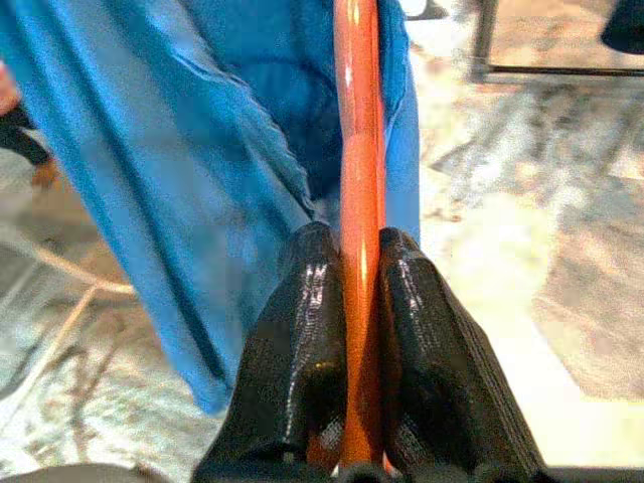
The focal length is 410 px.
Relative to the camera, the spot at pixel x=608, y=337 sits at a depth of 755 millimetres.
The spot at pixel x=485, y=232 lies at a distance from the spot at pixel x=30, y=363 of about 1120 millimetres.
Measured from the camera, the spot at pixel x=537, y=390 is 735 millimetres away.
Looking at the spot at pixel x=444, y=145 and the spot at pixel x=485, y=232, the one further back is the spot at pixel x=444, y=145.
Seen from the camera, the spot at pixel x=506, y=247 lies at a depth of 884 millimetres.
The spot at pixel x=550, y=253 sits 858 millimetres from the camera.
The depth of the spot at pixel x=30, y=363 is 992 millimetres.
